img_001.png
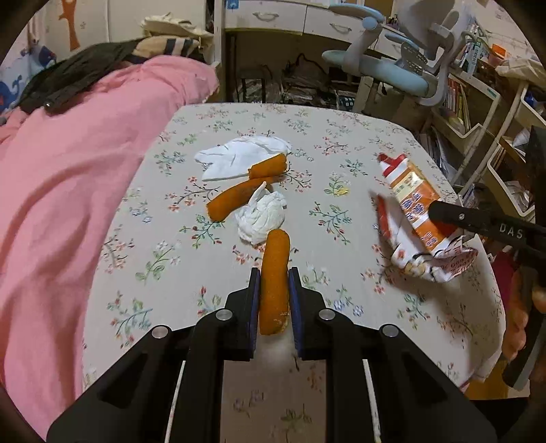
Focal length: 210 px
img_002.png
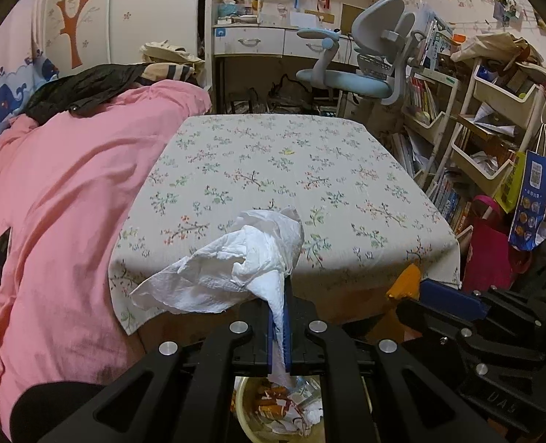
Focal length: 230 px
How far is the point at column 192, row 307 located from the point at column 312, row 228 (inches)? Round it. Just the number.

8

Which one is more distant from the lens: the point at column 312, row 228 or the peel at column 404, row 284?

point at column 312, row 228

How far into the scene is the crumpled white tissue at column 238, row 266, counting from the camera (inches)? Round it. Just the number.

4

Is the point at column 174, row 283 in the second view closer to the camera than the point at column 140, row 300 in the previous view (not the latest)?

yes

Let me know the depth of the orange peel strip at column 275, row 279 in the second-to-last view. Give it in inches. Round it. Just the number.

4

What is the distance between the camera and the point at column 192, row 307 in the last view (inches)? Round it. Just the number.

4

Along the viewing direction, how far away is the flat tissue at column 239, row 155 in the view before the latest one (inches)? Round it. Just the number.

10

